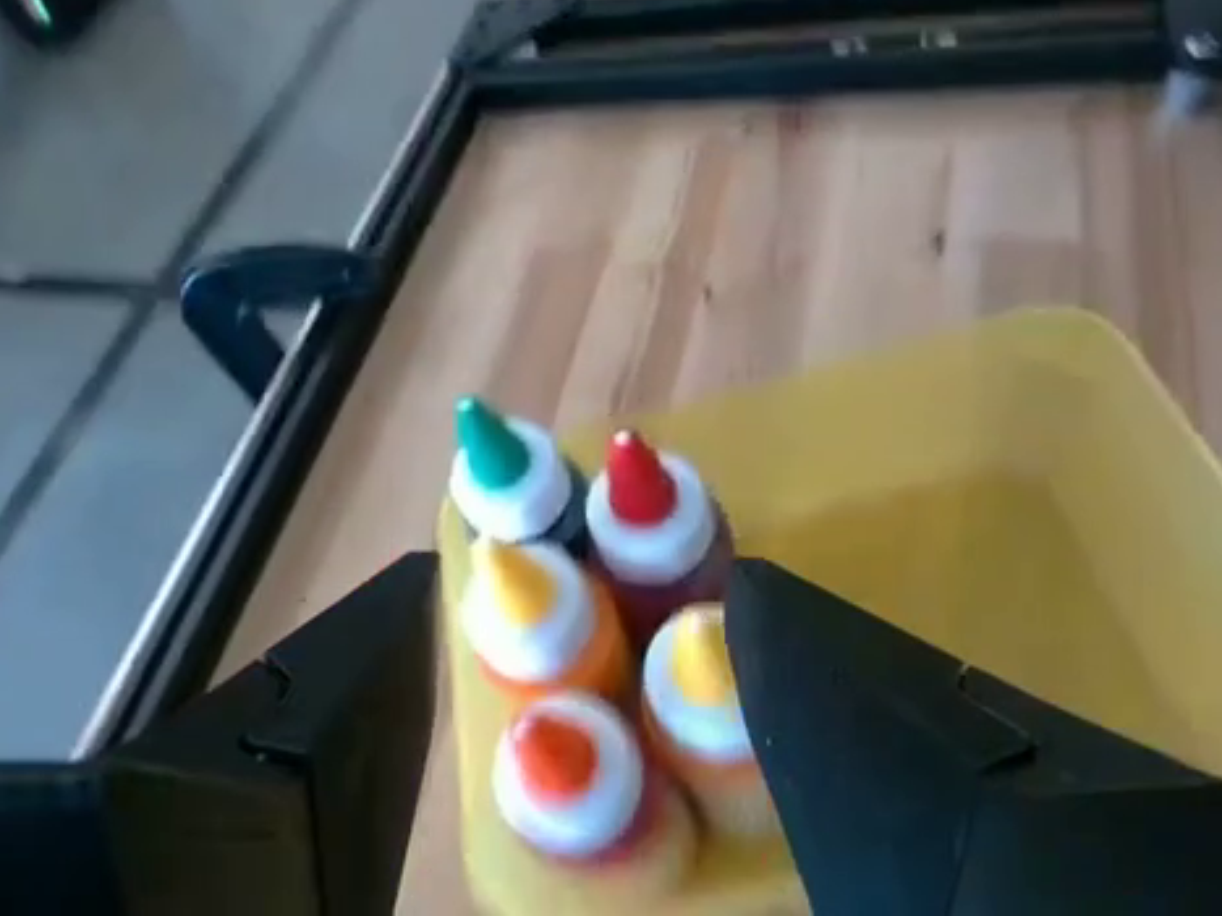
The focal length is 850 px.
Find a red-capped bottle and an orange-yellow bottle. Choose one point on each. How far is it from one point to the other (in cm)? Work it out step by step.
Red-capped bottle: at (663, 548), depth ≈ 18.2 cm
Orange-yellow bottle: at (542, 624), depth ≈ 17.4 cm
Offset across the image ≈ 3.0 cm
Depth offset = 18.2 - 17.4 = 0.8 cm
Distance = sqrt(offset across the image^2 + depth offset^2) = sqrt(3.0^2 + 0.8^2) = 3.1 cm
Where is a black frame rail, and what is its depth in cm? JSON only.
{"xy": [825, 35], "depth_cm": 38.8}
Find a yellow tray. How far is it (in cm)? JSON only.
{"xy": [977, 475], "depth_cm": 27.0}
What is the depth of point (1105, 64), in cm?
34.3
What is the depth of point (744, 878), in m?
0.179
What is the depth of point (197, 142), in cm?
230.7
